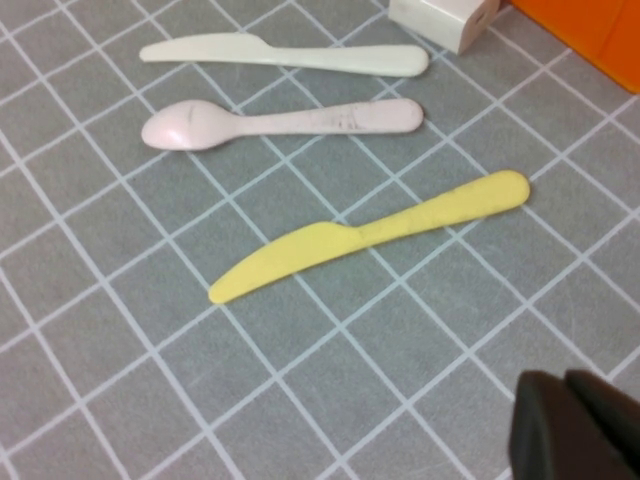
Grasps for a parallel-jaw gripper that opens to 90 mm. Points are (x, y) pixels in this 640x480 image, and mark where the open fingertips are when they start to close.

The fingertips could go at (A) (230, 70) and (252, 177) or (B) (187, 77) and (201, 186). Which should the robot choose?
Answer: B

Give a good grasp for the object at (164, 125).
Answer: [[186, 169], [193, 92]]

